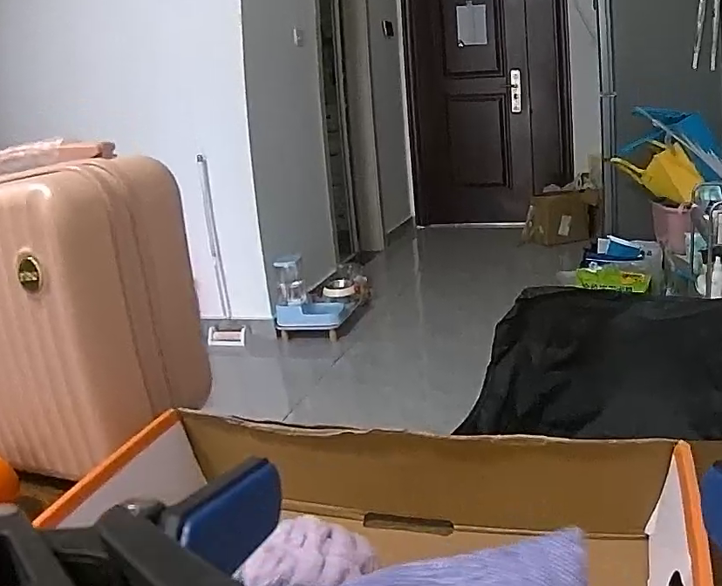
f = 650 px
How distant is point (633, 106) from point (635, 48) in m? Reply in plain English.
roughly 0.26 metres

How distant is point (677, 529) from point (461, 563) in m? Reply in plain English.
roughly 0.12 metres

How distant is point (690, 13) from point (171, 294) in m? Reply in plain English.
roughly 2.65 metres

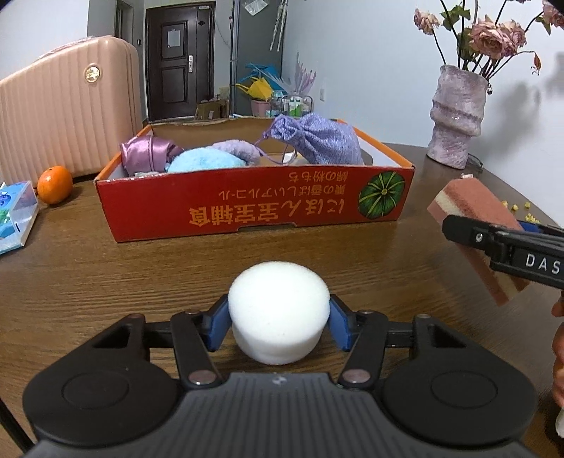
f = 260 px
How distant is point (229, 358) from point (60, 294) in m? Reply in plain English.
roughly 0.17 metres

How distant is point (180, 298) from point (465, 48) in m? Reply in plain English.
roughly 0.64 metres

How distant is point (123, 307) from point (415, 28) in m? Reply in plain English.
roughly 1.22 metres

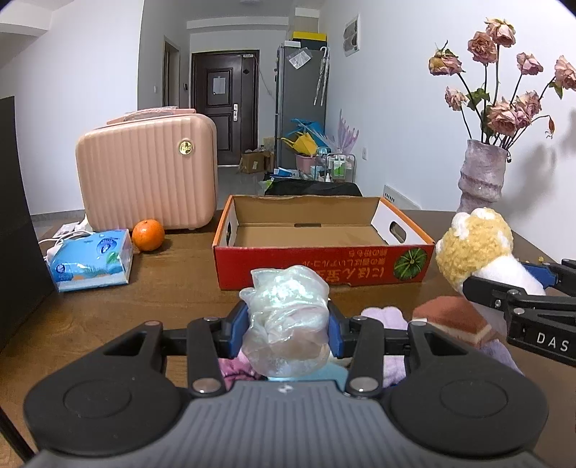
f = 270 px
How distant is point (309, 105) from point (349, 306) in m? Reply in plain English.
roughly 2.90 metres

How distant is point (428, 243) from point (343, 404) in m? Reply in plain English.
roughly 0.39 metres

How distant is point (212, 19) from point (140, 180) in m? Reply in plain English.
roughly 4.50 metres

